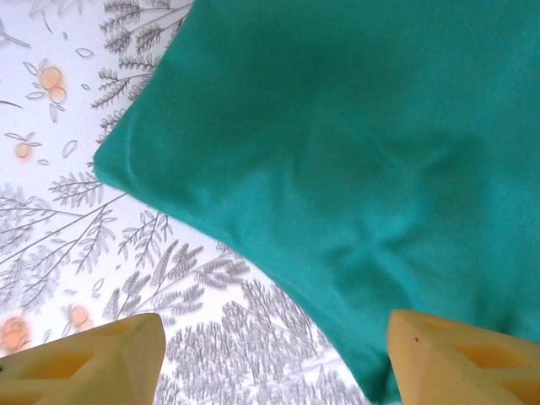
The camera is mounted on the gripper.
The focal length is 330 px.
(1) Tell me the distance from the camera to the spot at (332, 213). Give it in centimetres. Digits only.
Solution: 14.1
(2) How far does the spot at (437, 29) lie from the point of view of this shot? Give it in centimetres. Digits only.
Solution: 14.5
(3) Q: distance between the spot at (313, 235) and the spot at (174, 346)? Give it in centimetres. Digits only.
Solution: 9.9
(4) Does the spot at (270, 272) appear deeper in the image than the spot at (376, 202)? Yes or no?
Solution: yes
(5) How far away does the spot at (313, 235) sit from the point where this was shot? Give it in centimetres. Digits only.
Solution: 14.1
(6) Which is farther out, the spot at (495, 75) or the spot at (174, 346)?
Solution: spot at (174, 346)
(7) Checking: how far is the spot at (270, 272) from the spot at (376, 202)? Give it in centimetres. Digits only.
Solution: 6.0
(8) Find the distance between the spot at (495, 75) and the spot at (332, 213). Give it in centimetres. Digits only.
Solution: 9.1
